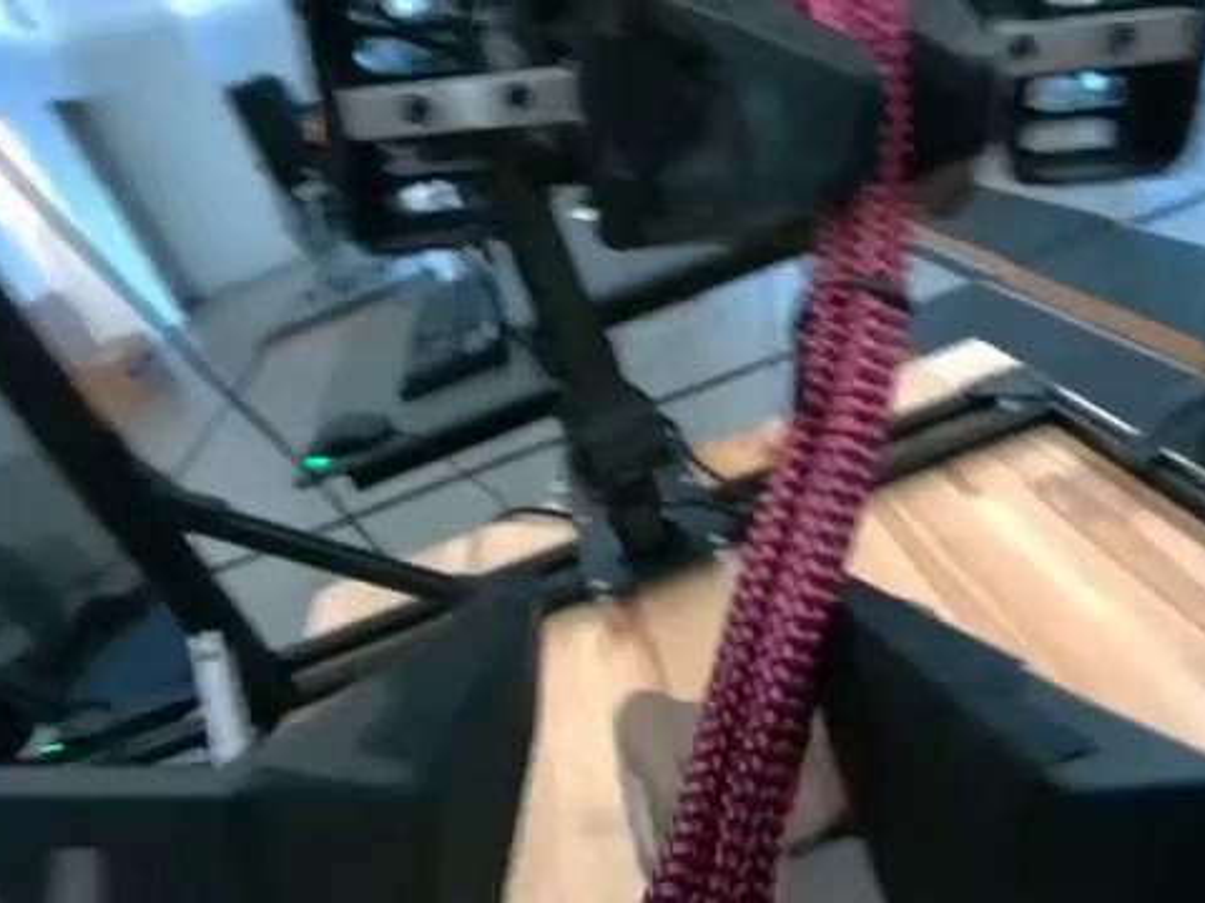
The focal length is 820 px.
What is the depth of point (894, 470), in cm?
71.4
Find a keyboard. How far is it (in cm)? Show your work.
Location: (458, 329)
Endpoints: (407, 349), (498, 314)
Size in pixels = sqrt((498 - 407)**2 + (349 - 314)**2) = 97 px
Actual size ~ 14.8 cm
Distance = focal length * actual size / size in pixels = 820 * 14.8 / 97 = 125.1 cm
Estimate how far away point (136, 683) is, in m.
1.46
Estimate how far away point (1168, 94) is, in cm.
17.4
